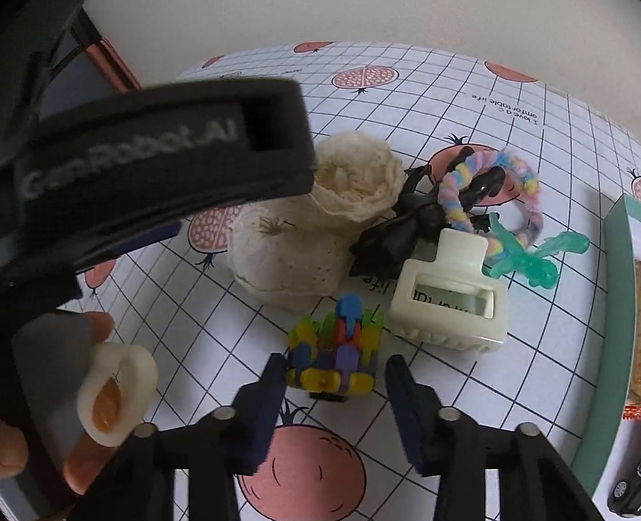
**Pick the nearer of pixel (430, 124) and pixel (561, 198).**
Pixel (561, 198)

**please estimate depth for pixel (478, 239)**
108 millimeters

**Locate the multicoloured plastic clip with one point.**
(336, 353)

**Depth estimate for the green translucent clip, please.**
112 millimeters

